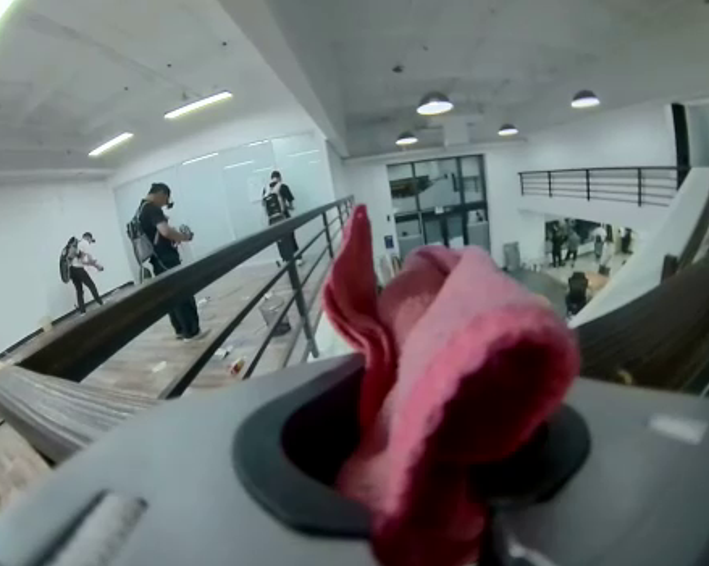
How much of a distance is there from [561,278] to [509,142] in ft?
15.800

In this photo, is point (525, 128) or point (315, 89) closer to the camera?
point (315, 89)

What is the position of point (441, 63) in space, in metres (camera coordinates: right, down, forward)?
(1.572, -4.270, 3.296)

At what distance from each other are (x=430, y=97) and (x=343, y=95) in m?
2.902

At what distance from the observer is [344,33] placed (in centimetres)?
245.4

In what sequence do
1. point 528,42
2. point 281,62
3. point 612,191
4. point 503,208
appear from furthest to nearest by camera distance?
point 503,208 → point 612,191 → point 528,42 → point 281,62

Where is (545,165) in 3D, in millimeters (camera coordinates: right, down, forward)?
(5604, -3328, 5184)

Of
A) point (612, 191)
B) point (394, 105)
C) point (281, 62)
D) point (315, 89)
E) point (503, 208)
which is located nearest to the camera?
point (281, 62)

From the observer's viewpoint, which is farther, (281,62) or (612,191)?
(612,191)

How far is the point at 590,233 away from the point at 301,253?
9264 millimetres

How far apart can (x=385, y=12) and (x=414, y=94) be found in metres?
2.928

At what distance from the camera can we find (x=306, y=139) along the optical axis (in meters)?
3.965

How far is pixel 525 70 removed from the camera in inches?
122.14

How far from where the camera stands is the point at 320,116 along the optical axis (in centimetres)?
265.8

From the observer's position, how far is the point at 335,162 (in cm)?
490.0

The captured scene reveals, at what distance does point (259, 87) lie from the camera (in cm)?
351.6

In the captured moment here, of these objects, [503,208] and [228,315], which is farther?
[503,208]

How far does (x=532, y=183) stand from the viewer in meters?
6.005

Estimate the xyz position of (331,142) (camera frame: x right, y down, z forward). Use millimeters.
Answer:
(-529, -2730, 4281)

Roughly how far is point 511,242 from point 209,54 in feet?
31.551

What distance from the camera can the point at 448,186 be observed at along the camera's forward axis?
7.226 m

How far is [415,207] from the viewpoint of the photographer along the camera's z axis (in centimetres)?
750.4

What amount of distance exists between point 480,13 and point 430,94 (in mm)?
1660
